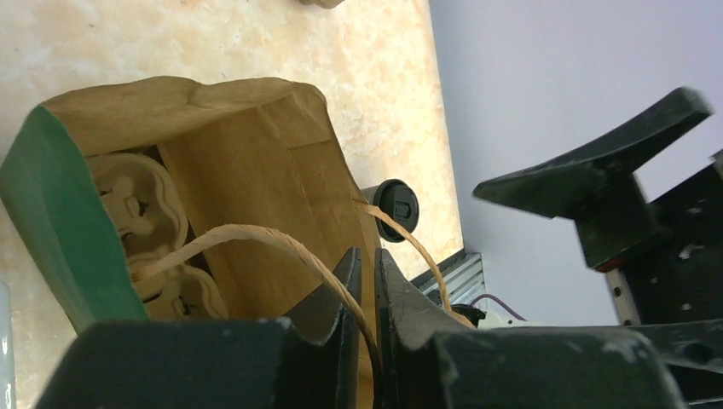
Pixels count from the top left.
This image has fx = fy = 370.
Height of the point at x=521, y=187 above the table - 329 mm
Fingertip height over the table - 309 mm
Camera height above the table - 408 mm
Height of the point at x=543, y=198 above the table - 337 mm
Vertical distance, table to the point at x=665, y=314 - 396 mm
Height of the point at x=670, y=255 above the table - 399 mm
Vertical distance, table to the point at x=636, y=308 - 384 mm
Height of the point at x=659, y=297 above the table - 394 mm
